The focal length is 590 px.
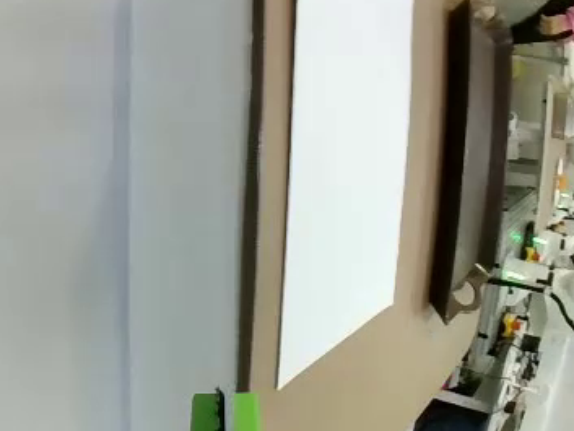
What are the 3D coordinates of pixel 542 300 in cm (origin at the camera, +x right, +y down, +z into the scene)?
(110.2, 34.3, 234.3)

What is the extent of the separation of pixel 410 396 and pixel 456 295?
6.26 inches

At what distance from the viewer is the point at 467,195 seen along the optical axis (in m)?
0.772

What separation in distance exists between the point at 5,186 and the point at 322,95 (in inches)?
9.58

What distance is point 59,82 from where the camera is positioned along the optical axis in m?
0.202

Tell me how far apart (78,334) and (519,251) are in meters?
2.494

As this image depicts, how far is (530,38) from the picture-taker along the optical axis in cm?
223.7

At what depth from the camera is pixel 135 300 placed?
25.1 cm

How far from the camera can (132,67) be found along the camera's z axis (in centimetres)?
23.3

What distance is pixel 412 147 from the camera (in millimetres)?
562

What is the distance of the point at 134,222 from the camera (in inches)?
9.75

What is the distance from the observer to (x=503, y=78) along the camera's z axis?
0.850 metres

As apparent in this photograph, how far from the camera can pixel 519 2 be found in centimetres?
204.9

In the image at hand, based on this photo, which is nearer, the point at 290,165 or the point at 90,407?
the point at 90,407

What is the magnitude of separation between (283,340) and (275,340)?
0.012 metres

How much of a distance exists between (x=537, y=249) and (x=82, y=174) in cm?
265.4

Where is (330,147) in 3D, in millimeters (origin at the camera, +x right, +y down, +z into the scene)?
(31, -47, 406)

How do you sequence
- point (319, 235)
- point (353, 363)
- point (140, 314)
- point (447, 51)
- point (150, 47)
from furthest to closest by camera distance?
point (447, 51)
point (353, 363)
point (319, 235)
point (140, 314)
point (150, 47)

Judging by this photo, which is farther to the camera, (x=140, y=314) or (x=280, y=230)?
(x=280, y=230)

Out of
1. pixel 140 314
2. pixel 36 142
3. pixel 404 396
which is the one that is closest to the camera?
pixel 36 142

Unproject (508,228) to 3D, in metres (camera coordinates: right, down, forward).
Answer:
(0.912, 0.045, 2.304)

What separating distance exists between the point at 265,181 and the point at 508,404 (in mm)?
2313

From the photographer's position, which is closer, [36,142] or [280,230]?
[36,142]
